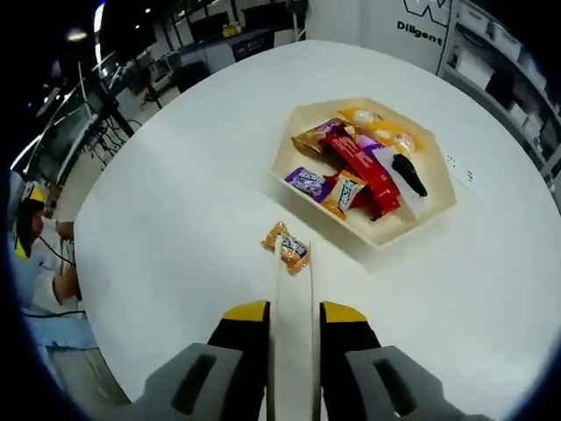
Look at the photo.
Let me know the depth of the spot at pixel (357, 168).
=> 15.9 centimetres
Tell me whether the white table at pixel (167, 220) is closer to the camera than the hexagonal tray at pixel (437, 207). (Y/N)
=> N
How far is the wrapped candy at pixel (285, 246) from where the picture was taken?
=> 16.0 centimetres
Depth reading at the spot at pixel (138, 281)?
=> 16.4 centimetres
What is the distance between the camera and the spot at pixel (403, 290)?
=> 14.0 centimetres
